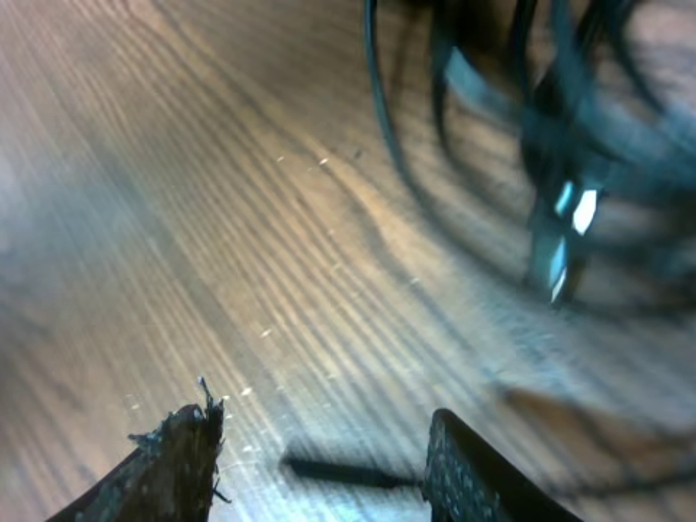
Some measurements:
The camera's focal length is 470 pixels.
How much distance separates the camera from the spot at (239, 196)? Reply in plain English. -> The spot at (239, 196) sits about 185 mm away.
How far is the spot at (369, 361) to the spot at (284, 284)? Reply in plain English. -> Close to 42 mm.
Depth estimate for the spot at (447, 471), please. Reply in plain English. -> 81 mm or so.
Can you tell me which is farther away, the spot at (382, 168) or the spot at (116, 51)? Reply in plain English. -> The spot at (116, 51) sits farther back.
So how far away from us is the spot at (369, 361) in this picture? Reply in plain English. -> Somewhere near 150 mm.
Please give distance of the spot at (382, 168) from the spot at (447, 471). Reply in plain English. -> ~101 mm
How far is the spot at (335, 119) from where the picture was taken? Reply in plain English. -> I'd say 169 mm.
